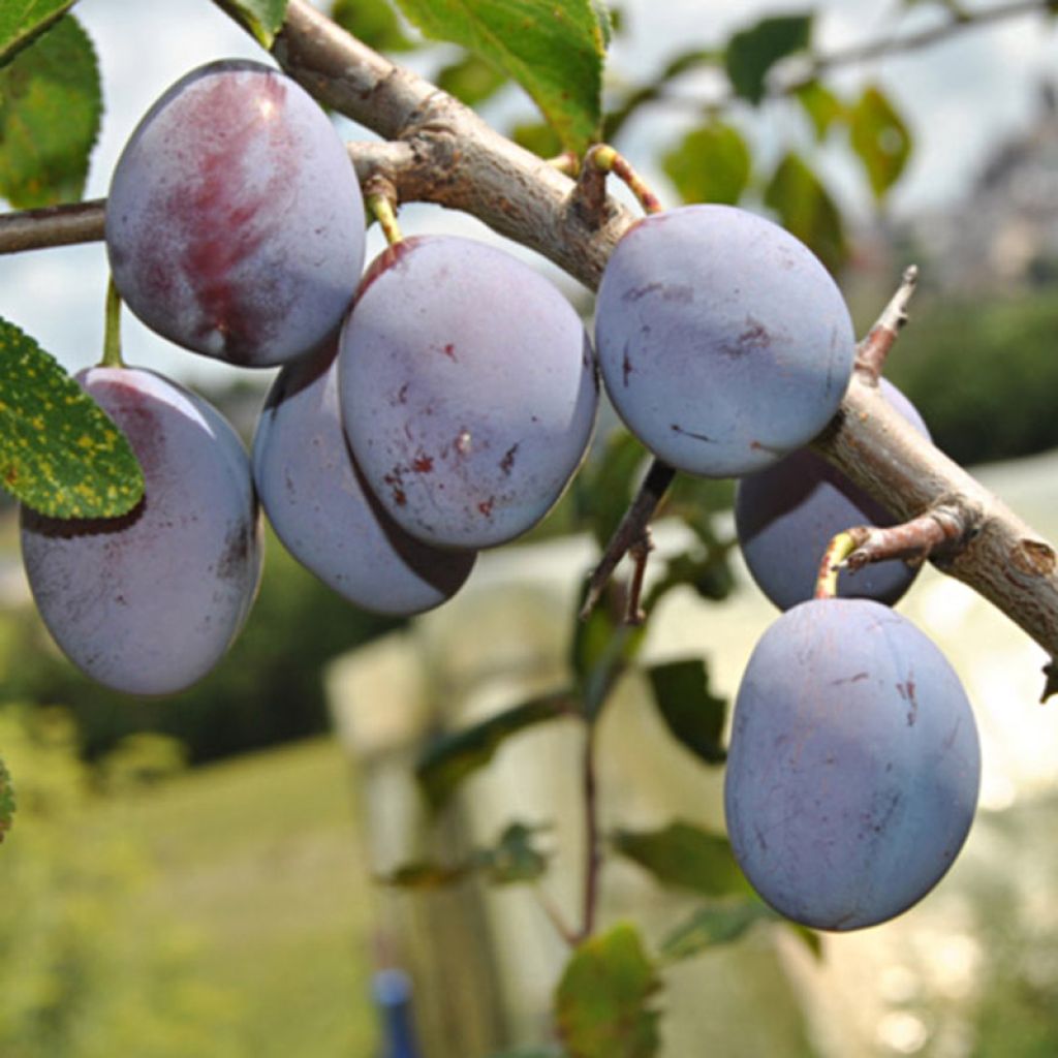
Input: How wide should I open the fingers to get around the ripe plum at x=848, y=764?
(A) 3.3 cm
(B) 1.7 cm
Output: A
Input: how wide the plum cluster is?
(A) 50.9 cm
(B) 13.1 cm
(C) 25.8 cm
(D) 100.3 cm
Output: B
Input: What does the green stem at x=113, y=328 measure across in centimetres?
Output: 0.2 cm.
Input: Please tell me how long the twig at x=885, y=331 is. (Unit: centimetres)
Output: 1.8 cm.
